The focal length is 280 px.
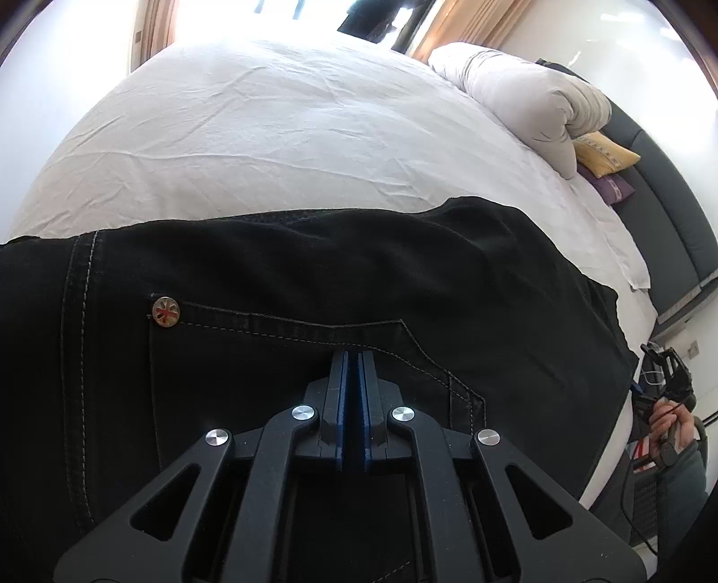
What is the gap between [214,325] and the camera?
0.112 metres

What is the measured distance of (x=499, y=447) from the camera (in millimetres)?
65

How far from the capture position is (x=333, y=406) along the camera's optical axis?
90mm

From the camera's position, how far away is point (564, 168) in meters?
0.759

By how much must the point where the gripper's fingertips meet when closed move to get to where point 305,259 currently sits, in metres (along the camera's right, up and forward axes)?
(-0.027, 0.052, 0.015)

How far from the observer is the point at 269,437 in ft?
0.233

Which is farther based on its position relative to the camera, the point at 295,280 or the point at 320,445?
the point at 295,280

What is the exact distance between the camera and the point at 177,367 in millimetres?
101

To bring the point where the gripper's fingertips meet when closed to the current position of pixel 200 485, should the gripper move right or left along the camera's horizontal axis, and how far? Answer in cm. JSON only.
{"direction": "left", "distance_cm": 3.9}

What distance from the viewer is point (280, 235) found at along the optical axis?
0.472 feet

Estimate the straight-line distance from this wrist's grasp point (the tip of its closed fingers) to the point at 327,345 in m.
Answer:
0.016

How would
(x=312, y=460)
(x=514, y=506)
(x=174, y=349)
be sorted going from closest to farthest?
(x=514, y=506), (x=312, y=460), (x=174, y=349)

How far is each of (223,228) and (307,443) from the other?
110mm

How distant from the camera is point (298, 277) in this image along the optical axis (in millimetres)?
141

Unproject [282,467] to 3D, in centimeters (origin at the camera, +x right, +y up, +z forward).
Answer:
(-1.9, -4.6, 6.0)

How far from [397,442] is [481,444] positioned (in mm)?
26

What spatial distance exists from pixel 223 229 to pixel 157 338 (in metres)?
0.064

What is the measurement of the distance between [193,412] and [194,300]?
0.166 feet

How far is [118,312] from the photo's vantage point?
0.297 feet

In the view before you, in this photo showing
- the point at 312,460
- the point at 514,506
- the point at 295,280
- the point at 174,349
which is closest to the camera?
the point at 514,506

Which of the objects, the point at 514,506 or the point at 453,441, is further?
the point at 453,441

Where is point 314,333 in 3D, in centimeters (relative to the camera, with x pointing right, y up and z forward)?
(-2.0, -2.0, 13.1)

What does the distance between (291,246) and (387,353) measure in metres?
0.077

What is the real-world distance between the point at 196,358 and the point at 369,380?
75 mm

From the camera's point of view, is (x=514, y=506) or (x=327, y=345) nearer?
(x=514, y=506)

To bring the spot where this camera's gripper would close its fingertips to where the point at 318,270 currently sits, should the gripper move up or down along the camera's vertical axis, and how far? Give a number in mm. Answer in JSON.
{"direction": "up", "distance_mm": 46}

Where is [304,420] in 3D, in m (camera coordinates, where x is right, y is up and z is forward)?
(-0.016, -0.041, 0.081)
